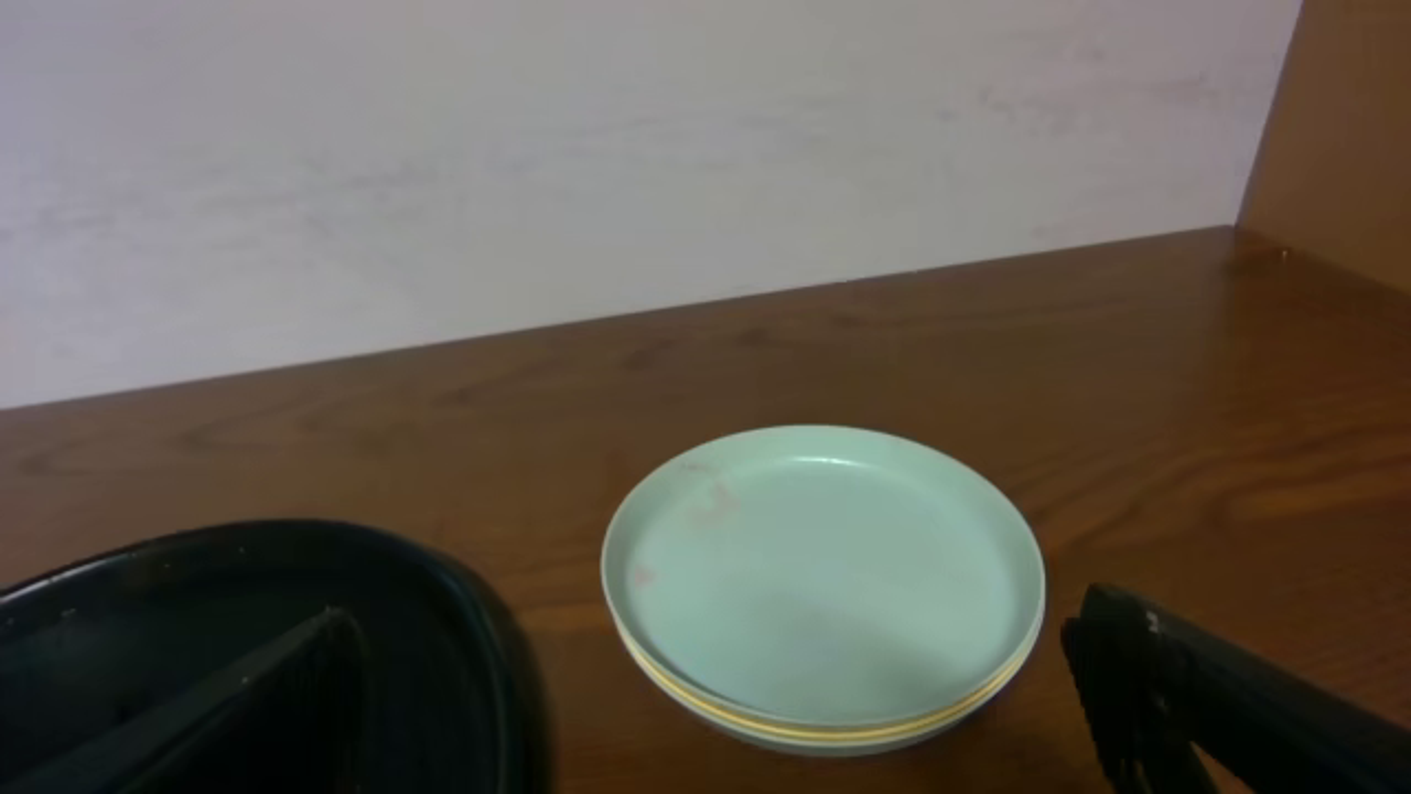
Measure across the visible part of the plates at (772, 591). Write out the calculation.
Actual span ≈ 18.3 cm
Endpoints: (605, 591), (1046, 591)
Span in the image = 1046 − 605 = 441 px
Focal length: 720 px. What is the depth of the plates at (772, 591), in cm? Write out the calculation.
Depth = focal length × actual span ÷ span in the image = 720 × 18.3 ÷ 441 = 29.9 cm
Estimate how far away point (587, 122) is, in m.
0.540
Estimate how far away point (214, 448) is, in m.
0.500
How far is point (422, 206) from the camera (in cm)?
55.5
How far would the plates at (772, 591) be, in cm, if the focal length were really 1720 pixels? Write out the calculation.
Depth = focal length × actual span ÷ span in the image = 1720 × 18.3 ÷ 441 = 71.4 cm
